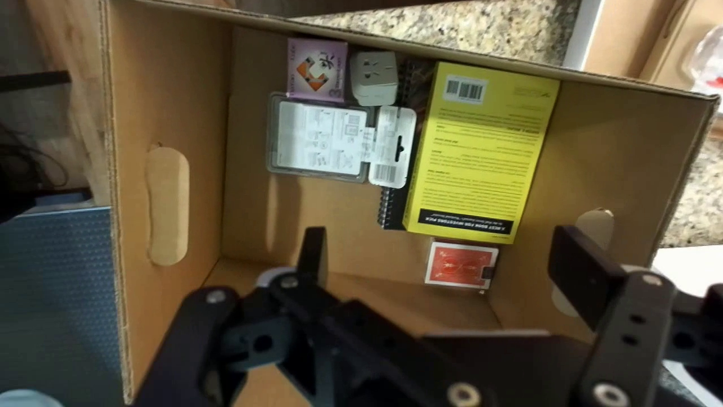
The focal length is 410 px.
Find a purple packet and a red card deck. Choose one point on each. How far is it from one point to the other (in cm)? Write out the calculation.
Purple packet: pixel (316, 70), depth ≈ 44.3 cm
Red card deck: pixel (461, 266), depth ≈ 57.5 cm
Gap across the image ≈ 29.5 cm
Depth gap = 57.5 - 44.3 = 13.2 cm
Straight-line distance = sqrt(gap across the image^2 + depth gap^2) = sqrt(29.5^2 + 13.2^2) = 32.3 cm
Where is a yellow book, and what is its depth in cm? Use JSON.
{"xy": [480, 152], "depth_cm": 49.5}
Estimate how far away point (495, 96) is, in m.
0.474
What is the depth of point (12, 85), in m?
1.087
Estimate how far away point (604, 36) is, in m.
0.490
